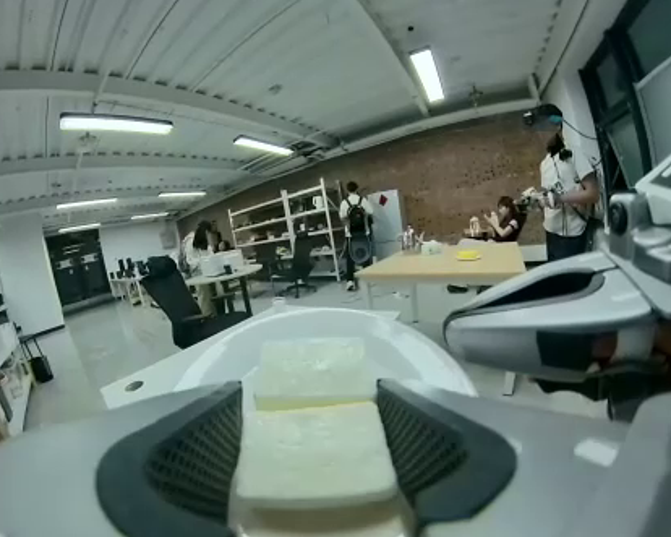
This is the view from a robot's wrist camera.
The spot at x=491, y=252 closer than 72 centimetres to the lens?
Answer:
no
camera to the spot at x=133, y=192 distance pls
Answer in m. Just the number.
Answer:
4.103
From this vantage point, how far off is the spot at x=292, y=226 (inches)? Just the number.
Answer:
189.5
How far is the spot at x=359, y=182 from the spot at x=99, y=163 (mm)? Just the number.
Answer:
4362
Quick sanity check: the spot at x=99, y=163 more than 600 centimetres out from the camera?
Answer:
no
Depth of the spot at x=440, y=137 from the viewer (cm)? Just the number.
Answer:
371.8
